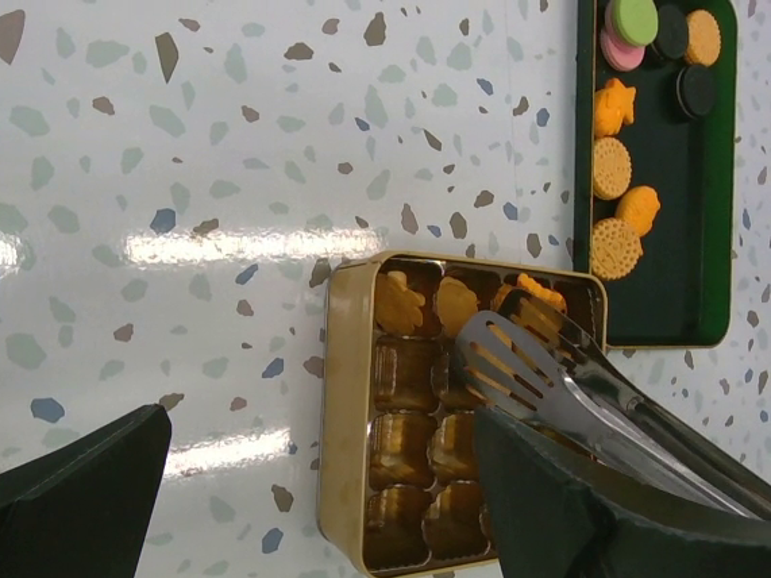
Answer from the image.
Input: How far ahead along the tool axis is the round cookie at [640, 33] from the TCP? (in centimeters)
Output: 36 cm
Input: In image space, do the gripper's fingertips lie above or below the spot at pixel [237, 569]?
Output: above
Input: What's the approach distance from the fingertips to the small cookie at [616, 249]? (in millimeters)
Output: 235 mm
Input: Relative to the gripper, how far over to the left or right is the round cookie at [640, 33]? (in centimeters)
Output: right: 24 cm
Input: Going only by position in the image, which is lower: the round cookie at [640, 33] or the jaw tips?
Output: the jaw tips
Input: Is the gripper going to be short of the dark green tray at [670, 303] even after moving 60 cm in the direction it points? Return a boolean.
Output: false
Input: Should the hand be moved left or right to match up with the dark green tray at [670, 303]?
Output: right
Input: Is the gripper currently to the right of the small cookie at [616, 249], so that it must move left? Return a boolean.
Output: false
